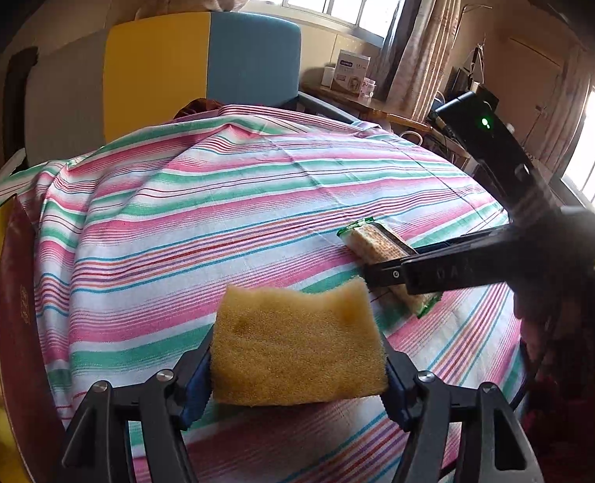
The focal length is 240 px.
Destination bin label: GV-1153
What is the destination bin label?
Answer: The destination bin label is GV-1153.
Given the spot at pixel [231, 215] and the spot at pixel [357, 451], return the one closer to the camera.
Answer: In the depth comparison of the spot at pixel [231, 215] and the spot at pixel [357, 451], the closer one is the spot at pixel [357, 451].
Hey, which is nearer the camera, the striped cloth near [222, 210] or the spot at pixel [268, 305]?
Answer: Depth-wise, of the striped cloth near [222, 210] and the spot at pixel [268, 305], the nearer is the spot at pixel [268, 305].
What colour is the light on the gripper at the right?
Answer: The light is green.
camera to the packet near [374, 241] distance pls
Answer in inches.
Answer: The depth of the packet near [374, 241] is 7.7 inches.
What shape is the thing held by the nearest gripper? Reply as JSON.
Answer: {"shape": "roughly rectangular"}
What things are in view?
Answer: Sponge, packet, striped cloth, grippers, curtains, box
